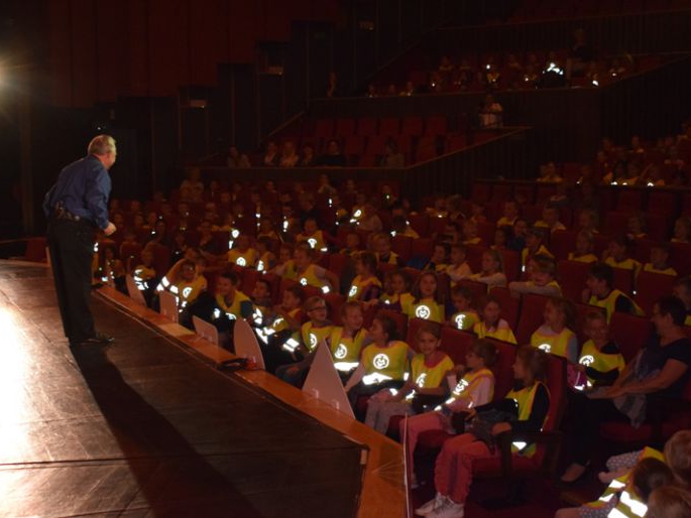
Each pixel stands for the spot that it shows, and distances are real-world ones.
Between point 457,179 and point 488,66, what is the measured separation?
3.23 meters

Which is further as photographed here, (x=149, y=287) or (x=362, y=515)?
(x=149, y=287)

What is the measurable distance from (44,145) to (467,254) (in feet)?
24.6

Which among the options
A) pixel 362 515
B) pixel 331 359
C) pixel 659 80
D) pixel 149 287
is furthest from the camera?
pixel 659 80

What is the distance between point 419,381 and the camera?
13.2ft

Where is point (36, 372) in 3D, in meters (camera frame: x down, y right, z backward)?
(0.42, -1.14, -3.53)

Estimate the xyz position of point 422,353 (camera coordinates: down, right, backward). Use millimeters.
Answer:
(409, 333, -4133)

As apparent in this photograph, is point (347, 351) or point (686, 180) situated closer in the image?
point (347, 351)

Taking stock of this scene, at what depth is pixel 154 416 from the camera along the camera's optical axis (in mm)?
3059

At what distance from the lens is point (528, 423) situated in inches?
137

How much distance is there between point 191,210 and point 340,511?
285 inches

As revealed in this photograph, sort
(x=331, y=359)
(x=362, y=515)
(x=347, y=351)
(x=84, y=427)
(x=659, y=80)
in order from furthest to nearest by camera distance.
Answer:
(x=659, y=80) → (x=347, y=351) → (x=331, y=359) → (x=84, y=427) → (x=362, y=515)

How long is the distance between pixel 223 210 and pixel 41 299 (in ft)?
13.4

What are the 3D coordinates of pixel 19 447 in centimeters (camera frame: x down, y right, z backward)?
(54, -93, -275)

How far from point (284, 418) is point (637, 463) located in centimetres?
111

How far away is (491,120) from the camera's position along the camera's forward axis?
1009cm

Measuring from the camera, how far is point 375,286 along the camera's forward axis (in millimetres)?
5557

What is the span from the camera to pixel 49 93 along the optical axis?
1160cm

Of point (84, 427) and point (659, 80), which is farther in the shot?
point (659, 80)

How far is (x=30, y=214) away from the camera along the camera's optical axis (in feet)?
39.5

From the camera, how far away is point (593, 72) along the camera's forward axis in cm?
1027

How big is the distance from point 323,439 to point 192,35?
31.0ft

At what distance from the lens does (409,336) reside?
438 cm
